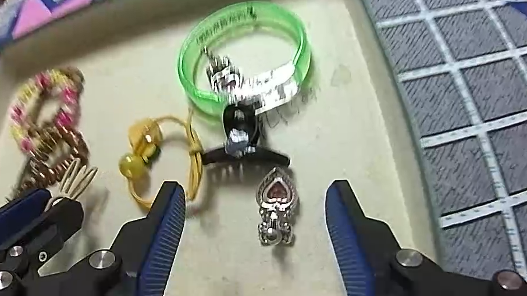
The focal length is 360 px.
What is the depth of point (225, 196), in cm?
16.6
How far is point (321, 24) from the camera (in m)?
0.209
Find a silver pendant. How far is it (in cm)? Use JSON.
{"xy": [277, 196], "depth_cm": 15.6}
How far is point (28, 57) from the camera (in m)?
0.265
